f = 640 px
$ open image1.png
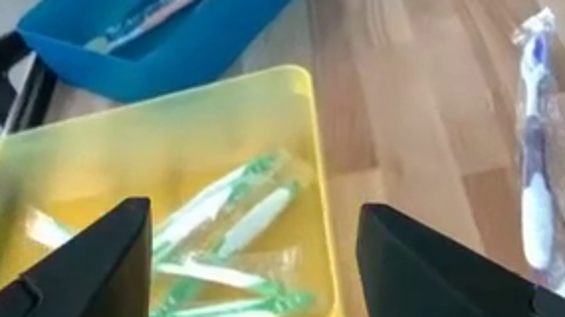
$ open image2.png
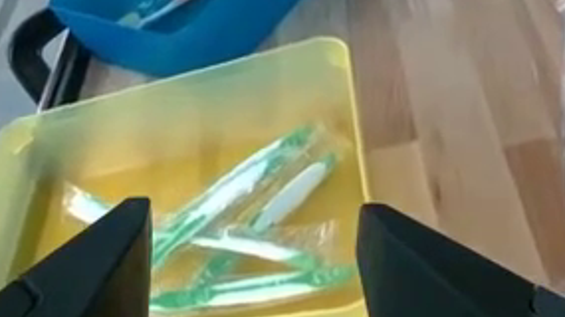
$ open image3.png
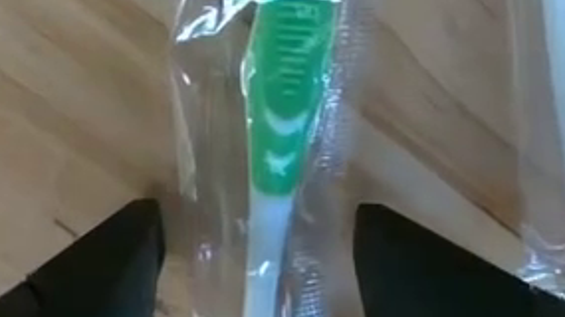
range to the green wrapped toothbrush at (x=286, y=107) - 95 mm
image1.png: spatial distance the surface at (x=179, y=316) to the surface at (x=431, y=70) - 244 mm
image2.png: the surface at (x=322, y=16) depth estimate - 526 mm
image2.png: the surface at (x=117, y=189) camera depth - 461 mm
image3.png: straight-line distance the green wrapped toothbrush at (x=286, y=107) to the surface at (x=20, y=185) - 45 mm
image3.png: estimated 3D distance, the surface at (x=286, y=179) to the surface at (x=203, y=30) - 27 mm
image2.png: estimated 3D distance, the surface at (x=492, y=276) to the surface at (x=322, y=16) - 462 mm
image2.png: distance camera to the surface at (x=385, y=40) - 480 mm
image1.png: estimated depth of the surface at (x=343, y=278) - 367 mm
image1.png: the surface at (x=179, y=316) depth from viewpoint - 360 mm
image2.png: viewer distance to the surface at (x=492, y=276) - 82 mm
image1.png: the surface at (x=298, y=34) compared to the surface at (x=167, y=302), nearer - the surface at (x=167, y=302)
